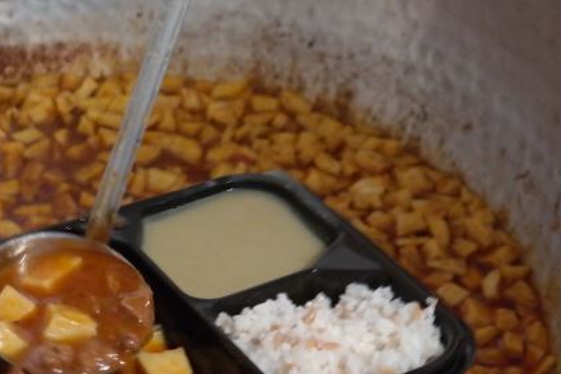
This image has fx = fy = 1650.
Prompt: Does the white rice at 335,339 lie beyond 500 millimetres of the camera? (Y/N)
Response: Y.

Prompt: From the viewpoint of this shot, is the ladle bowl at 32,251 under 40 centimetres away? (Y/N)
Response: N.

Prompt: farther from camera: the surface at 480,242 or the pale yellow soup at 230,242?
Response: The surface at 480,242.

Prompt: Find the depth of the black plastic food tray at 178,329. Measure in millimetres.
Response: Somewhere near 752 millimetres.

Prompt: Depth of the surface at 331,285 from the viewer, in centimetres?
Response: I'd say 77.4 centimetres.

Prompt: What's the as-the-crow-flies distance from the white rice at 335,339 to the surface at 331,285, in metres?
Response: Estimated: 0.046 metres.

